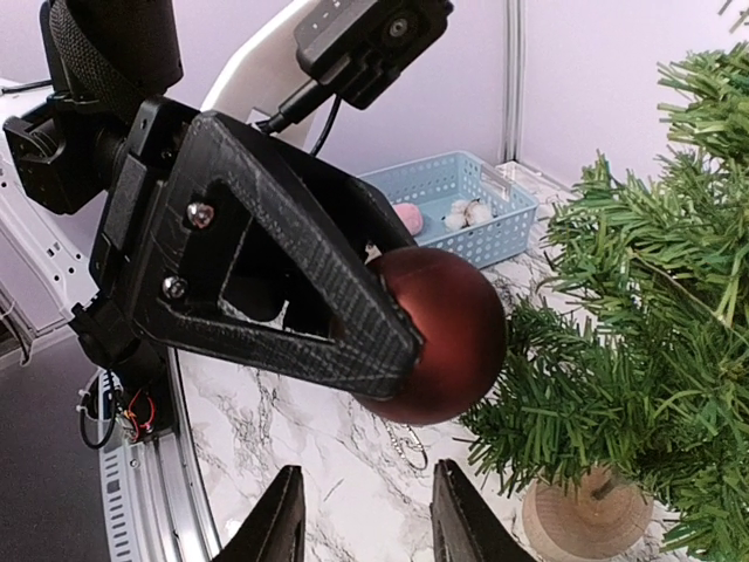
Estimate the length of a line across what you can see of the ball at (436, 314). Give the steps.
Physical span ≈ 4.4 cm
Opposite edges: (424, 425), (443, 251)
Span in the image = √((443 − 424)² + (425 − 251)²) = 175 px
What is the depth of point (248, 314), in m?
0.15
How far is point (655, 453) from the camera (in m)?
0.16
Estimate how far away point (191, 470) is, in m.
0.37
